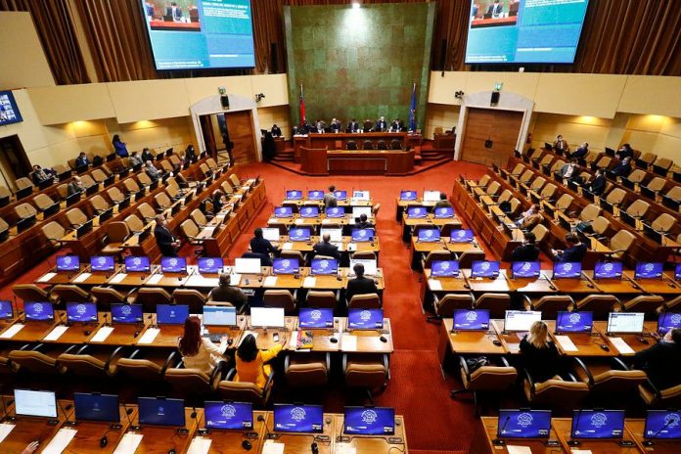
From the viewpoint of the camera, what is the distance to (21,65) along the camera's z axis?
1130cm

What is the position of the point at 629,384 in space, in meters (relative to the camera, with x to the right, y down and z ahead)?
(3.53, 1.92, 4.39)

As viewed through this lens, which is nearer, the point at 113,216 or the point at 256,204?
the point at 113,216

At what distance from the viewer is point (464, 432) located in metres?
4.70

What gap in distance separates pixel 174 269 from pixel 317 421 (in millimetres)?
4332

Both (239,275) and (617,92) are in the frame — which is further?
(617,92)

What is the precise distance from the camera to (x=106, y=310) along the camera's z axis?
20.8 feet

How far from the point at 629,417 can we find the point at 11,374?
9.04 metres

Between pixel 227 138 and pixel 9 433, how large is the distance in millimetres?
14136

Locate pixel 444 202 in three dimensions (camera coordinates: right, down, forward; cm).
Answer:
(273, -65, 942)

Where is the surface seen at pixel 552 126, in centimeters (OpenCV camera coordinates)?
(871, -413, 1482)

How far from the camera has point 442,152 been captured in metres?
17.1

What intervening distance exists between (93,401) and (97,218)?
6.49 m

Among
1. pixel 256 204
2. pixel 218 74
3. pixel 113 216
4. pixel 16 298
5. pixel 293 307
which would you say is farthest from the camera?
pixel 218 74

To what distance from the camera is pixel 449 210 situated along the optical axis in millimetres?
9234

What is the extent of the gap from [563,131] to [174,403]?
16.2 m

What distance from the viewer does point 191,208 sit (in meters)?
10.3

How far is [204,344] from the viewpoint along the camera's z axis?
15.0ft

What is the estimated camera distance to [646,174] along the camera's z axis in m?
11.0

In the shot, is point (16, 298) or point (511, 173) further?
point (511, 173)

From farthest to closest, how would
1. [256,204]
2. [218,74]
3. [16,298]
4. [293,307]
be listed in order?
[218,74]
[256,204]
[16,298]
[293,307]

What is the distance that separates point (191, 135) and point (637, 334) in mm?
16667

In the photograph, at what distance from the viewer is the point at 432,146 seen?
17.5 meters
